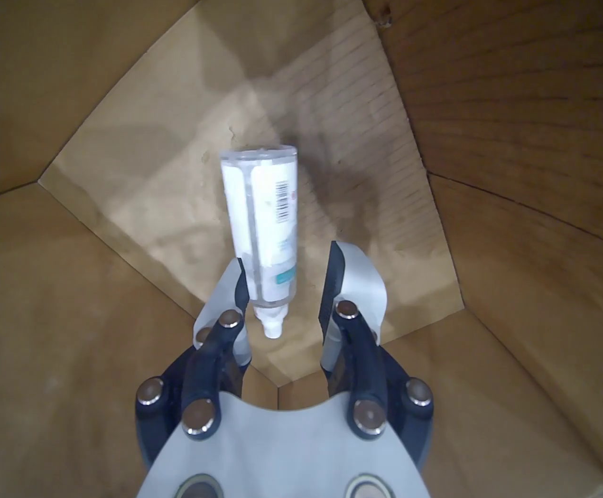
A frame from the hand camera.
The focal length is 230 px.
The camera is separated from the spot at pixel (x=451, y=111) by 3.9 inches.
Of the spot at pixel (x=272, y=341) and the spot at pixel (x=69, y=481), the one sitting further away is the spot at pixel (x=272, y=341).
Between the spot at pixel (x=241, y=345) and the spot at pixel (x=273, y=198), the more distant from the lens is the spot at pixel (x=273, y=198).
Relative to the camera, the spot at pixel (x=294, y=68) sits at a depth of 4.8 inches.
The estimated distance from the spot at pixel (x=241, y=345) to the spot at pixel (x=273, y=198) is 2.6 inches.
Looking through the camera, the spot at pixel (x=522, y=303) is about 5.2 inches away.
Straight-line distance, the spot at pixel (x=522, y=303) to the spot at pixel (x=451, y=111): 4.8 inches.
